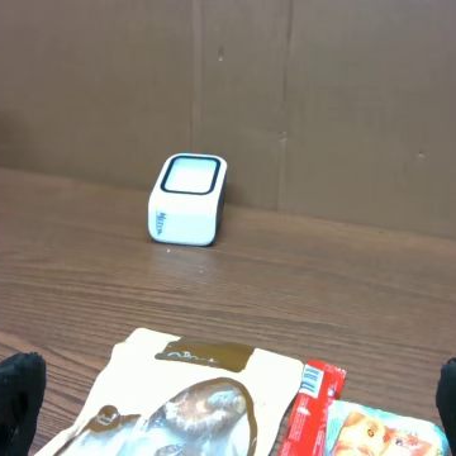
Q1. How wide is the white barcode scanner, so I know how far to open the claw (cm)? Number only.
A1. 9.3

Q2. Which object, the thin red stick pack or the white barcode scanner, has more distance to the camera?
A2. white barcode scanner

